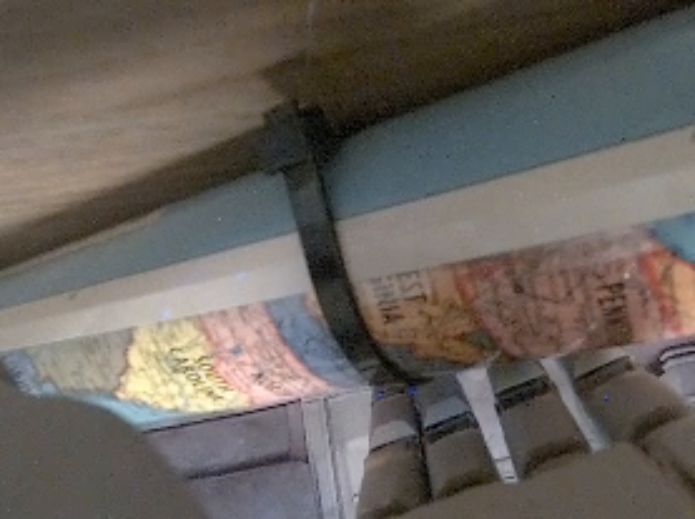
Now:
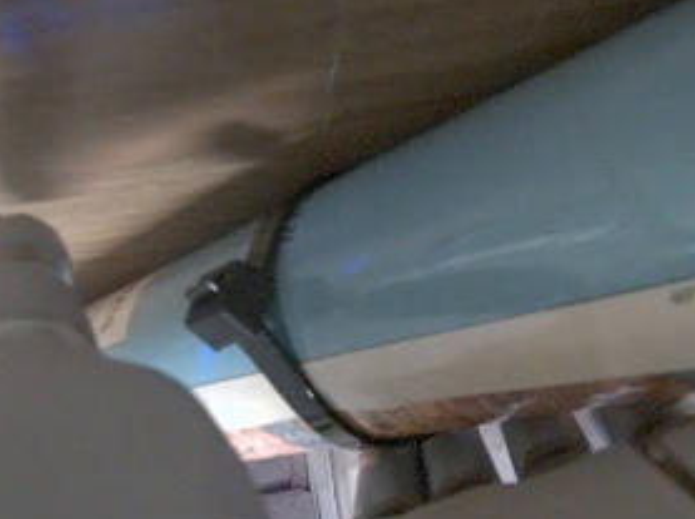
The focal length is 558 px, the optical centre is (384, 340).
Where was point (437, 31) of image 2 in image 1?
out of view
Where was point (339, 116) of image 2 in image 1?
[320, 54]
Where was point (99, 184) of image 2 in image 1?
[87, 126]
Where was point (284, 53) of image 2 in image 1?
out of view
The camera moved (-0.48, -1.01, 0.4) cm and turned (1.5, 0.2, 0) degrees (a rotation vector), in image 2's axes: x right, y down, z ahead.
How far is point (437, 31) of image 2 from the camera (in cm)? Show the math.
In image 1: out of view, so can't triangulate
Estimated depth ≈ 9.6 cm
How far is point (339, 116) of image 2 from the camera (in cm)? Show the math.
In image 1: (320, 54)
Lens distortion: small, but non-square pixels can throw off triangulation
Estimated depth ≈ 11.7 cm
